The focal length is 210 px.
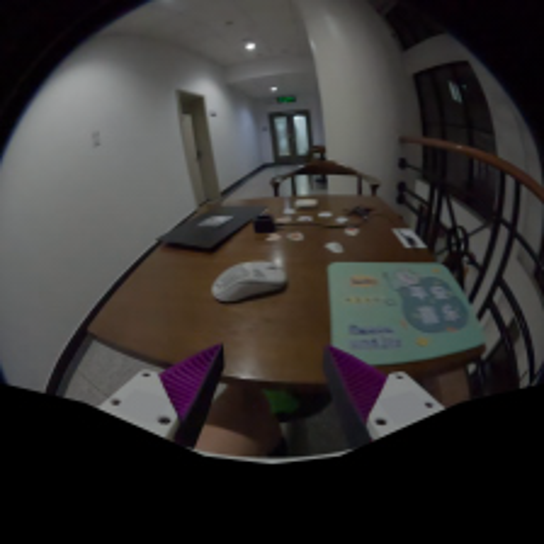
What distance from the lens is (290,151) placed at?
551.8 cm

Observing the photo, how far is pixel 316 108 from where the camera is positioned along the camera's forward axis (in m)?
4.577

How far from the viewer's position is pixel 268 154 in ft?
18.529

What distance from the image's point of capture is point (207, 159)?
311.8 centimetres

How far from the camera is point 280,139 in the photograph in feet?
17.532

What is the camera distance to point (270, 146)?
550.3 centimetres
